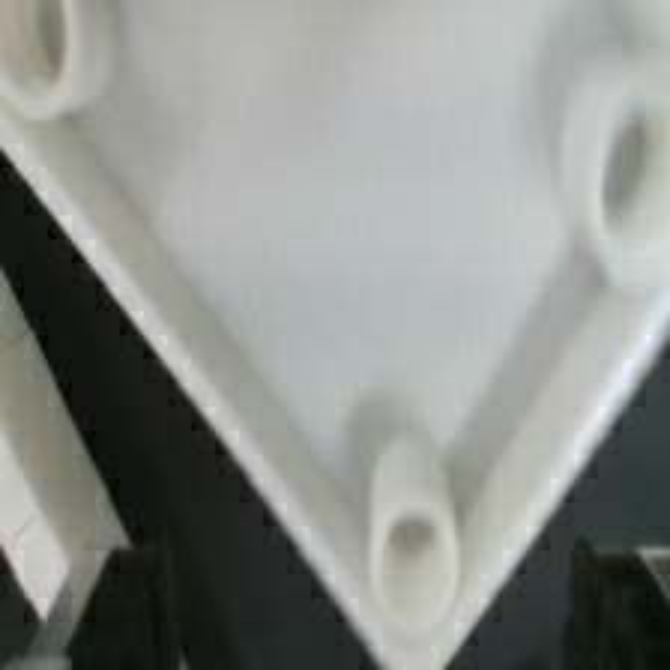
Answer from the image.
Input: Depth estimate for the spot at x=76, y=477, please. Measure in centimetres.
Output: 19.4 cm
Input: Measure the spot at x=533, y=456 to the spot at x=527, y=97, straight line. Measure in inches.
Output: 2.9 in
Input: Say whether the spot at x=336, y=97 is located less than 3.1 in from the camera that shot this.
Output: No
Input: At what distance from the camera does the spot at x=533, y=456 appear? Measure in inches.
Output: 6.9 in
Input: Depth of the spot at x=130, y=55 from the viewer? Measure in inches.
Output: 6.8 in
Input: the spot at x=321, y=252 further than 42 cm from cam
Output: No
